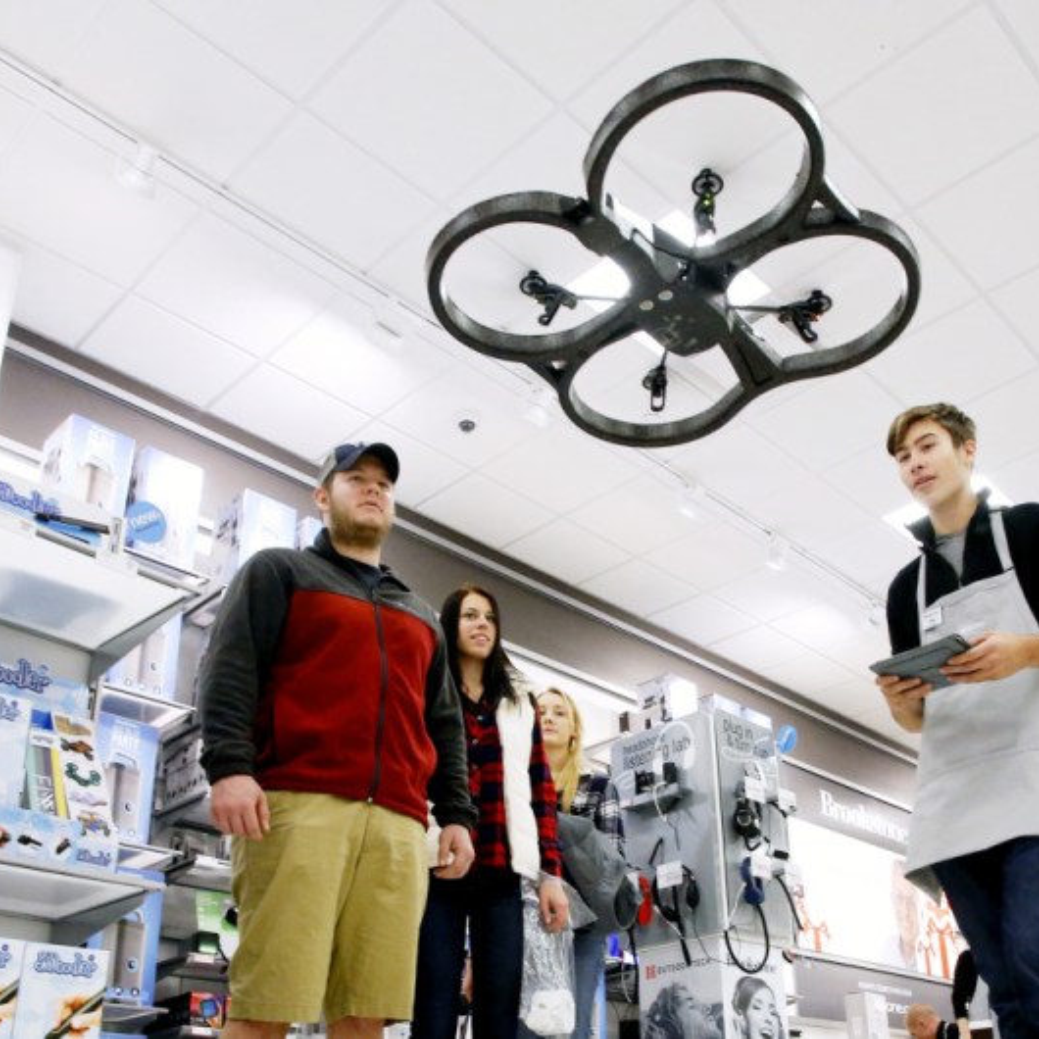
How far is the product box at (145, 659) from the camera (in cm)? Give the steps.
Edge pixels: (170, 618), (170, 699)
True size ≈ 28.2 cm
Size in pixels = 699 − 618 = 81 px
Focal length ≈ 1150 px
Distance = focal length × true size / size in pixels = 1150 × 28.2 / 81 = 400.4 cm
